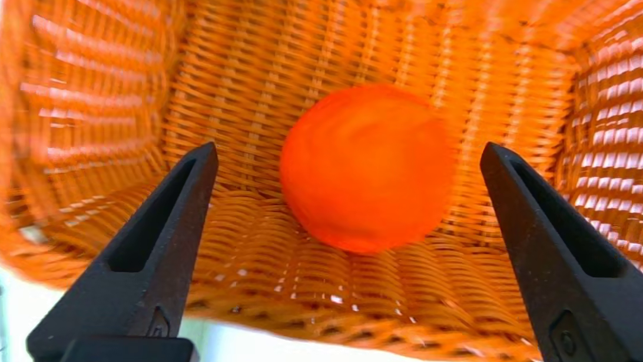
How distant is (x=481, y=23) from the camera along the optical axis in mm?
213

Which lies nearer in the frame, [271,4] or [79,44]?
[79,44]

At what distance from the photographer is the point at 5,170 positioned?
0.14 metres

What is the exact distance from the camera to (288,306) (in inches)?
5.75

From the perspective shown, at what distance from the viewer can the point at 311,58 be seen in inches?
8.66

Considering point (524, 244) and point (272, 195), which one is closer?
point (524, 244)

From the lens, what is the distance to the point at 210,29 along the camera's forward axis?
0.22 m

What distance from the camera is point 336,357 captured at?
0.24 m

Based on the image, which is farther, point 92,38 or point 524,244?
point 92,38

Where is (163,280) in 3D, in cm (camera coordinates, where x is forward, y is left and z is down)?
(8.0, 3.3, 2.1)

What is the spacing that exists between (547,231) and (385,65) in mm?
154

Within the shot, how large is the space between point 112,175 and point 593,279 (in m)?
0.19

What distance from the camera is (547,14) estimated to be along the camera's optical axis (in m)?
0.20

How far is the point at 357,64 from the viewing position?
221 millimetres

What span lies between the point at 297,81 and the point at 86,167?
0.387 ft

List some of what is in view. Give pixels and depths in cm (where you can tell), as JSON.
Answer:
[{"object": "orange", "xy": [367, 167]}, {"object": "tan basket", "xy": [87, 135], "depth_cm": 17.3}]

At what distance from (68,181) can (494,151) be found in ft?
0.56

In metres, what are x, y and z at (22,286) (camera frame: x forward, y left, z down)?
(0.227, 0.181, 0.064)
